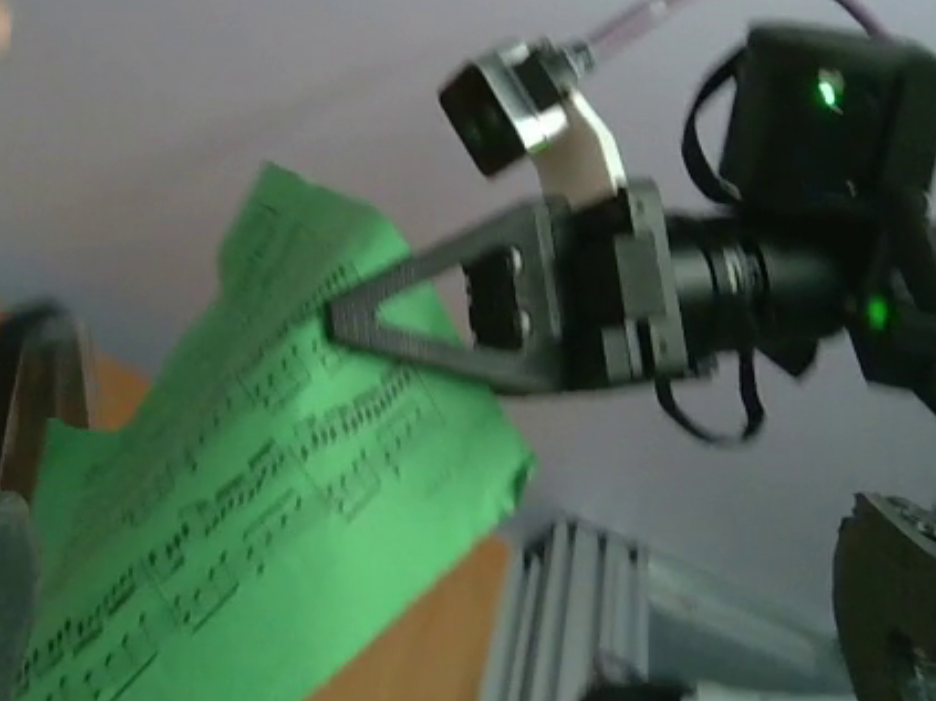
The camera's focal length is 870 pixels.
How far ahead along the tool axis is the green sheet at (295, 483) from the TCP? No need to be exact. 5 in
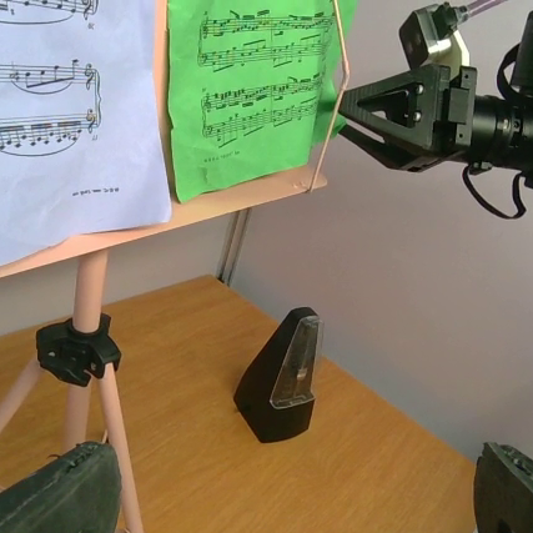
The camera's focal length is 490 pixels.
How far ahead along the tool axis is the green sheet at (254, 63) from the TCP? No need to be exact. 10 in
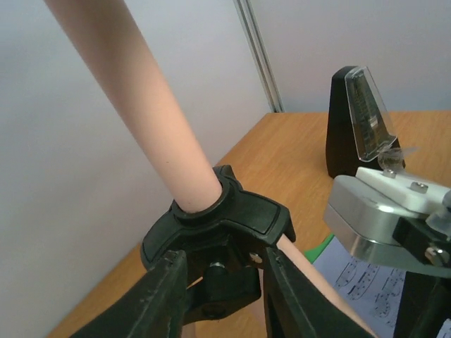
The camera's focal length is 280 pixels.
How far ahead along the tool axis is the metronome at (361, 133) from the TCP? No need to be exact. 13 in
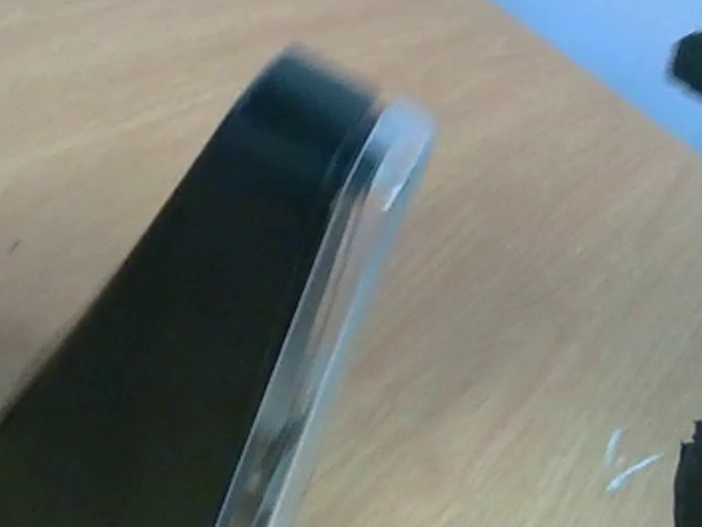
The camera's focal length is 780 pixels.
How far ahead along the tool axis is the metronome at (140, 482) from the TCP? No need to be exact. 3 in
